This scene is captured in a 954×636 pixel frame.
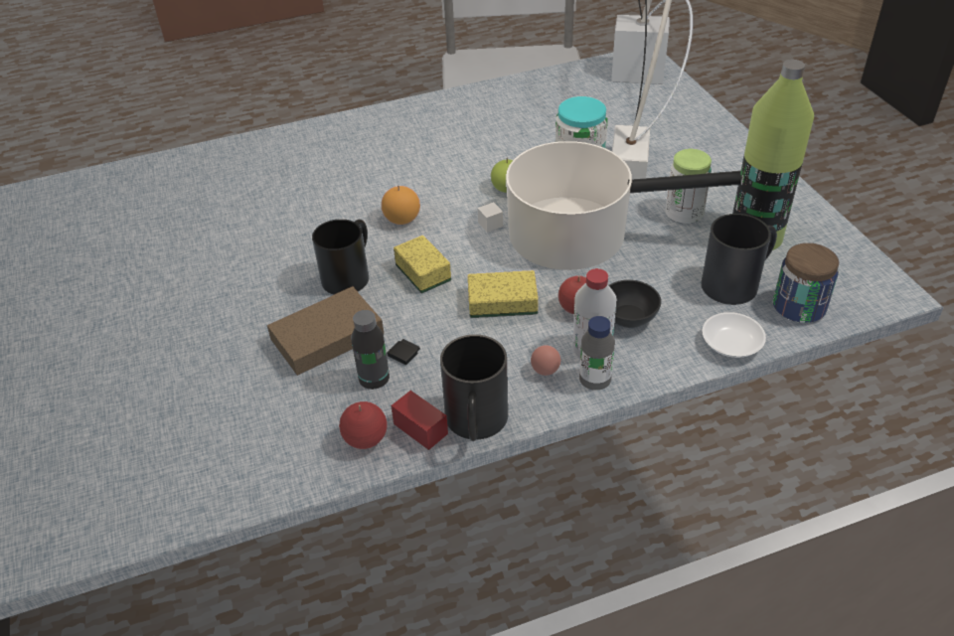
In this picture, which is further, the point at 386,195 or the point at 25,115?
the point at 25,115

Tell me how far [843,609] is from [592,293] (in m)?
0.500

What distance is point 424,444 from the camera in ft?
4.006

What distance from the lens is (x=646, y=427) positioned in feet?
7.925

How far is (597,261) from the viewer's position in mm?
1479

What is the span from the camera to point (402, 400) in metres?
1.234

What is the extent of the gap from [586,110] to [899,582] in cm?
88.0

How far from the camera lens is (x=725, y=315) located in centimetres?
136.1

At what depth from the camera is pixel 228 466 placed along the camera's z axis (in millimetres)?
1216

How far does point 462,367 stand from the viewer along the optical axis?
4.105ft

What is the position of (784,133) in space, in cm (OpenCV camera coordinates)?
(44.8, -26.9, 133.7)

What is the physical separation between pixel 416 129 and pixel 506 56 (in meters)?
1.265

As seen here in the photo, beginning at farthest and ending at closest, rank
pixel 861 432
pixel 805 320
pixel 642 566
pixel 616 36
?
pixel 861 432 > pixel 642 566 > pixel 616 36 > pixel 805 320

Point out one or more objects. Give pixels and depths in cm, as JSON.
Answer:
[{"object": "plug", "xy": [403, 351], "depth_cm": 134.5}, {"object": "bottle", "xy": [775, 150], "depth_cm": 135.9}]

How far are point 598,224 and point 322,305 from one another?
1.451ft

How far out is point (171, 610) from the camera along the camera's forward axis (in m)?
2.083

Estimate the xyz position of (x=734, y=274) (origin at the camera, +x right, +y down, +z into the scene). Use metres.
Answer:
(0.383, -0.064, 1.363)

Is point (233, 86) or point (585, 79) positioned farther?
point (233, 86)
